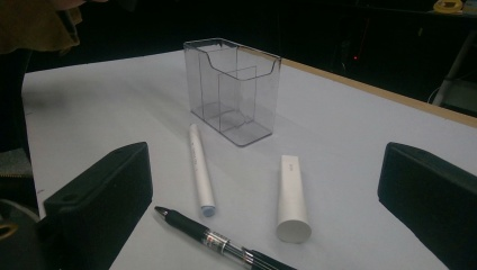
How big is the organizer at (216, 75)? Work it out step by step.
Physical span ≈ 12.6 cm
Opposite edges: (223, 133), (233, 43)
Apparent span = sqrt((233 - 223)^2 + (133 - 43)^2) = 91 px
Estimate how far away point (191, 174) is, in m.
0.256
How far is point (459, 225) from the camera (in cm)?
6.4
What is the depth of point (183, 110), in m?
0.379
